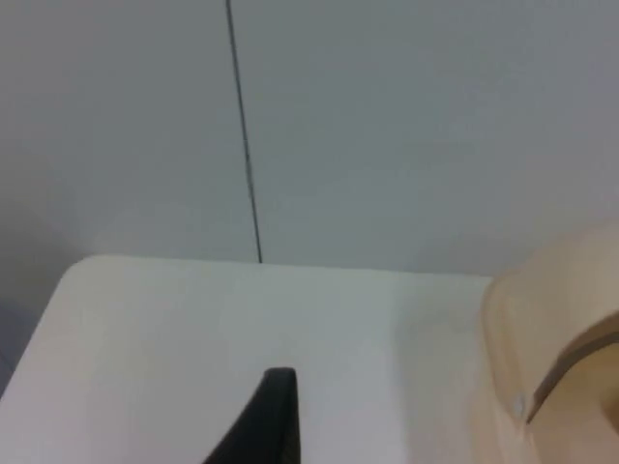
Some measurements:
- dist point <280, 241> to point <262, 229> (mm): 24
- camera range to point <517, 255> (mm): 616
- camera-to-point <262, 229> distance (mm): 618
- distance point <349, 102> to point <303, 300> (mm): 223
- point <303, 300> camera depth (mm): 622
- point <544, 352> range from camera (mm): 362
